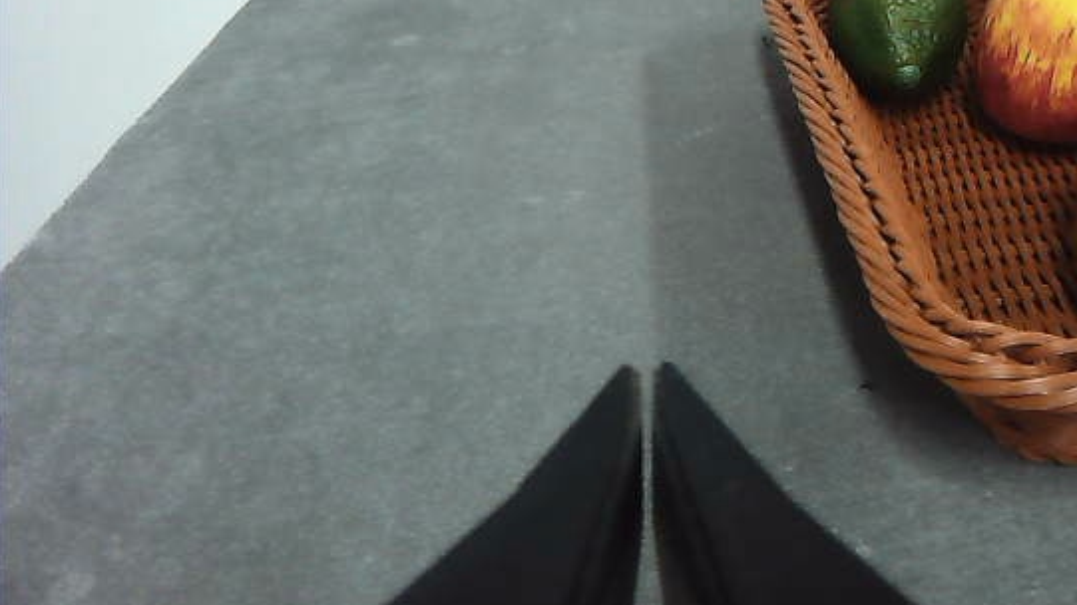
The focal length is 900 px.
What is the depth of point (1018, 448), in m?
0.239
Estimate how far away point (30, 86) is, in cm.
76.5
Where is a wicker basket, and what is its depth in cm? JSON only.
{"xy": [954, 211], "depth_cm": 31.7}
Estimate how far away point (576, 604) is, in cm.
7.5
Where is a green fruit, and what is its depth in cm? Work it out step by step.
Pixel: (896, 14)
Endpoints: (831, 18), (966, 18)
Span in the image = 966 - 831 = 135 px
Real span: about 5.3 cm
Distance from the camera = focal length * real span / span in the image = 900 * 5.3 / 135 = 35.3 cm
